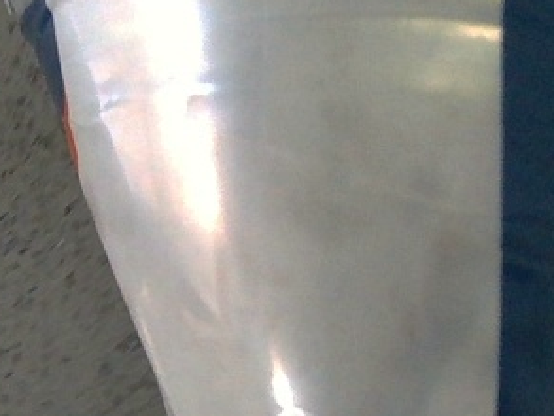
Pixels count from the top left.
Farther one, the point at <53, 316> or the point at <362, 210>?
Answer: The point at <53, 316>
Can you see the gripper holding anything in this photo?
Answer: No, no gripper fingers are clearly visible, so it can't be seen holding anything.
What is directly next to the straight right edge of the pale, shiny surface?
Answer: A dark blue surface
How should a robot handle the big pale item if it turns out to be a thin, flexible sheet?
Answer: Grip it gently by an edge and move it slowly so it doesn't crease or tear.
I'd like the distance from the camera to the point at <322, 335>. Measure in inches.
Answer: Around 2.7 inches
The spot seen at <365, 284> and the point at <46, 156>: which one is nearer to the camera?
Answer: The spot seen at <365, 284>
